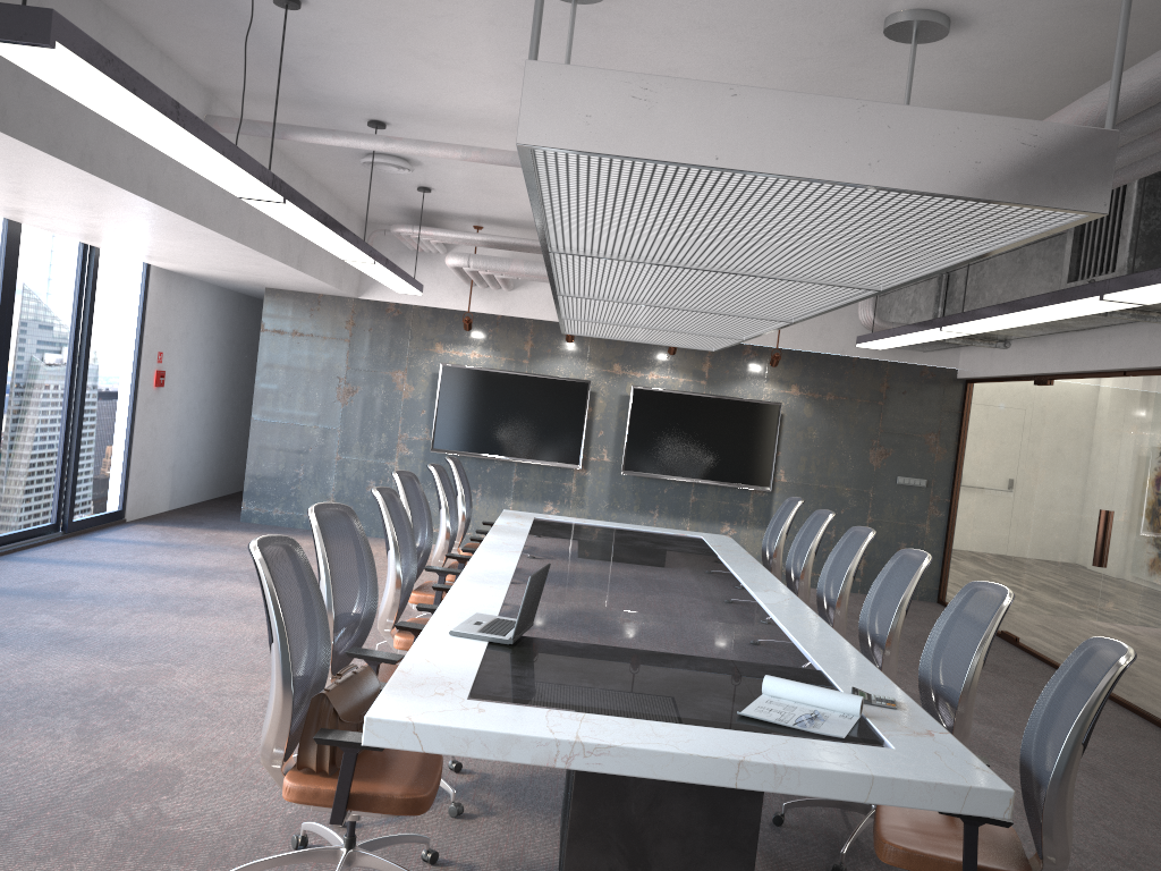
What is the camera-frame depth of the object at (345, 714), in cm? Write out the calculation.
Opposite edges: (360, 661), (308, 770)
Real size across the view ≈ 40.0 cm
Size in the image = √((360 - 308)² + (770 - 661)²) = 121 px
Focal length ≈ 1010 px
Distance = focal length · real size / size in the image = 1010 · 40.0 / 121 = 333.9 cm
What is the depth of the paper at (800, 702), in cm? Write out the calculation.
Opposite edges: (759, 696), (859, 719)
Real size across the view ≈ 35.1 cm
Size in the image = √((859 - 759)² + (719 - 696)²) = 103 px
Distance = focal length · real size / size in the image = 1010 · 35.1 / 103 = 344.2 cm
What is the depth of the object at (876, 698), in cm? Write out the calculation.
Opposite edges: (850, 692), (897, 706)
Real size across the view ≈ 17.8 cm
Size in the image = √((897 - 850)² + (706 - 692)²) = 49 px
Distance = focal length · real size / size in the image = 1010 · 17.8 / 49 = 366.9 cm
